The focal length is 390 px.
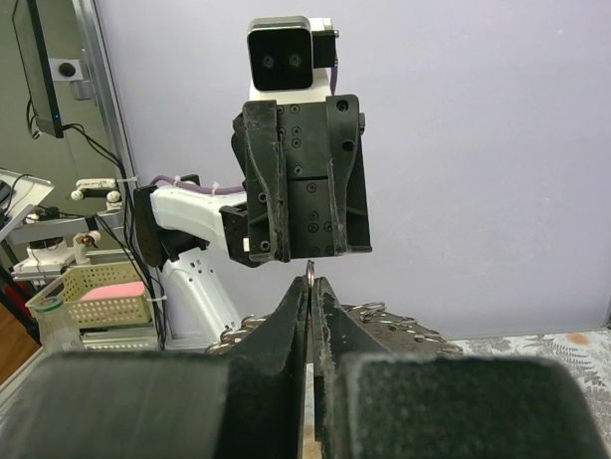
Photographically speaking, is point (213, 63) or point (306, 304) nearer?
point (306, 304)

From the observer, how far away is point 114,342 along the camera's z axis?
2.939 feet

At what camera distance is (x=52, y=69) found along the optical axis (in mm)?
657

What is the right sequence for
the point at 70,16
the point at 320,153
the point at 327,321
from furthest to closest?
the point at 70,16 > the point at 320,153 > the point at 327,321

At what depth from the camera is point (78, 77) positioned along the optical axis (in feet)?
2.270

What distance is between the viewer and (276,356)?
0.247 feet

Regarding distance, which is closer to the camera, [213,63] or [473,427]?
[473,427]

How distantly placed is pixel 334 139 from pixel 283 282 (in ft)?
2.100

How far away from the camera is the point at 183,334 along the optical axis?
2.916ft

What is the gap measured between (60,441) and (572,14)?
0.873m

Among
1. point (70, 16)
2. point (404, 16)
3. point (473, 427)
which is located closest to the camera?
point (473, 427)

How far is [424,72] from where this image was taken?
0.693m

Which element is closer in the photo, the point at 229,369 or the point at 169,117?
the point at 229,369

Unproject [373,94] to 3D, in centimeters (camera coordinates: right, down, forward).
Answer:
(12.4, -24.6, 70.9)

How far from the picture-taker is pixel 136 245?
2.624 feet

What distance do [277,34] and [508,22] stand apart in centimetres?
60.0

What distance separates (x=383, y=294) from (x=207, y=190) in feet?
1.686

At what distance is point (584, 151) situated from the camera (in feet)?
2.415

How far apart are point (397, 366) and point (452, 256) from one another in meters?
0.844

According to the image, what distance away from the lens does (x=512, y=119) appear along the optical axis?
718mm

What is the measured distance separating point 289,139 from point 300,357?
0.183 metres

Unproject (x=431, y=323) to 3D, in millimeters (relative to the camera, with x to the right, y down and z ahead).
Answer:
(287, 213, 877)

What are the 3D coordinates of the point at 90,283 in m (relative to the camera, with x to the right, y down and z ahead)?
(-0.634, 0.159, 1.149)
